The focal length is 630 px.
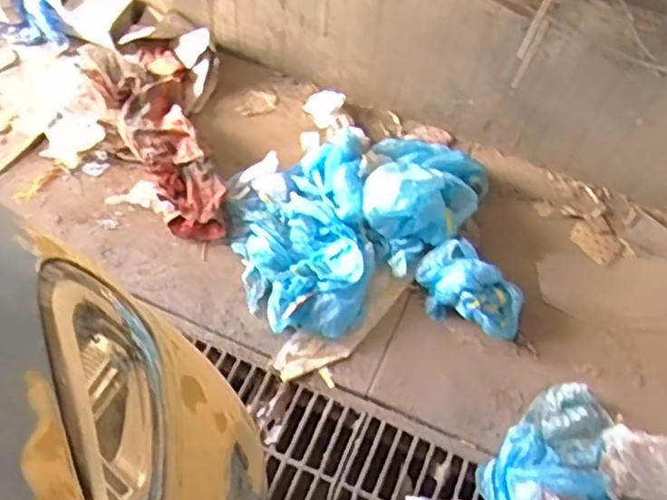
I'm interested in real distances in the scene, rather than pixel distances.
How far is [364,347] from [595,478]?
58.8cm

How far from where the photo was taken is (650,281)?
5.538 feet

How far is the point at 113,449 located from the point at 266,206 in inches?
42.48

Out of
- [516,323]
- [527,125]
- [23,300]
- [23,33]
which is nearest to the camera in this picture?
[23,300]

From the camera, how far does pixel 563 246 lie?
1.72m

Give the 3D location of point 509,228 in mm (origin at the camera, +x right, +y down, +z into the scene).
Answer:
(479, -58, 1708)

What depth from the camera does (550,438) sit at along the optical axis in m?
1.44

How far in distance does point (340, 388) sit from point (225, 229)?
53.6 centimetres

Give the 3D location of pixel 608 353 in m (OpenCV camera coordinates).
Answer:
(0.701, 0.264, 1.601)

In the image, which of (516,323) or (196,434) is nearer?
(196,434)

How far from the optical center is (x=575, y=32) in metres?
1.50

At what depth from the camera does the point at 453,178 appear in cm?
170.4

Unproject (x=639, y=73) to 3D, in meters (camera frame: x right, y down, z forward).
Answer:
(0.732, -0.422, 1.504)

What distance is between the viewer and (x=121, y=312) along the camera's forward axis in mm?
778

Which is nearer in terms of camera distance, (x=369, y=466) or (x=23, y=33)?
(x=369, y=466)

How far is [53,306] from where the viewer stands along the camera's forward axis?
69.6 centimetres

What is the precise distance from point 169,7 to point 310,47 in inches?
20.02

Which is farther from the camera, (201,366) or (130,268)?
(130,268)

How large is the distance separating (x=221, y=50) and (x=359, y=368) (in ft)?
3.85

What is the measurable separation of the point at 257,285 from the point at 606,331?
916mm

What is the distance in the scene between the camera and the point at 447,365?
5.133 feet

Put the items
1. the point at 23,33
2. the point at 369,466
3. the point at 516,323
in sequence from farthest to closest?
the point at 23,33 > the point at 516,323 > the point at 369,466

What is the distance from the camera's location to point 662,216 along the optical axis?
1.79 meters
